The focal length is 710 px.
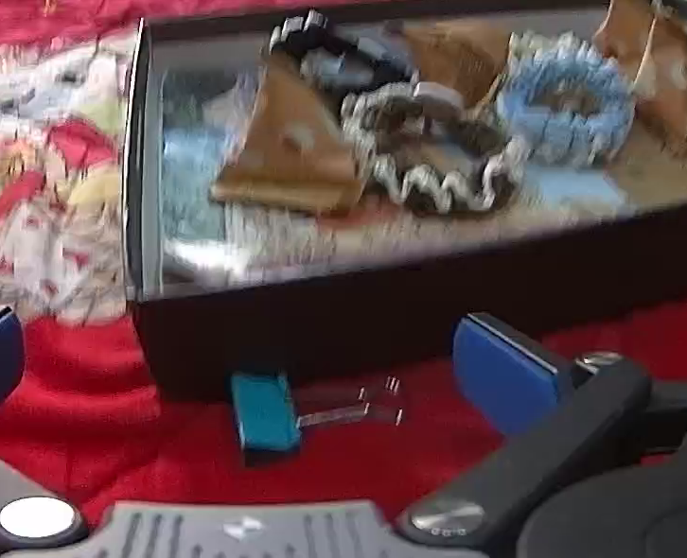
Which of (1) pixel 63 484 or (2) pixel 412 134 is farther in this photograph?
(2) pixel 412 134

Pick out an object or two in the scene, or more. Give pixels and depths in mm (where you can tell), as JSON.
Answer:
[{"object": "teal binder clip", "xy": [259, 409], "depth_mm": 189}, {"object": "shallow black tray", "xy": [444, 310]}]

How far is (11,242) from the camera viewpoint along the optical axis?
251mm

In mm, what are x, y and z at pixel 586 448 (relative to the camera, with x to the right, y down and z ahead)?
(30, 22, 81)

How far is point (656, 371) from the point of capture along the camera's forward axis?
20.5cm

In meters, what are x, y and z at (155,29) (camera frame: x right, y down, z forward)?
(-0.095, -0.126, 0.333)

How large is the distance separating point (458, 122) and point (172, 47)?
0.509 feet

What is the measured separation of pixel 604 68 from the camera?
294 millimetres

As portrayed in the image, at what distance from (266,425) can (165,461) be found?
0.096 ft

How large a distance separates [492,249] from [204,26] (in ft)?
0.73

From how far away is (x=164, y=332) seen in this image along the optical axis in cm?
18.0

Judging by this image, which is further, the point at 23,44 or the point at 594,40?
the point at 23,44

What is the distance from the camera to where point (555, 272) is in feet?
0.66

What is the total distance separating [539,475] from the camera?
75 millimetres

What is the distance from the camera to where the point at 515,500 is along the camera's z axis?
7.1 cm

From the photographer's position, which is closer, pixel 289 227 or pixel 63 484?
pixel 63 484

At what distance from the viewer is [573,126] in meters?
0.28

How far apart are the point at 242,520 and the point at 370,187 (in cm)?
21.6
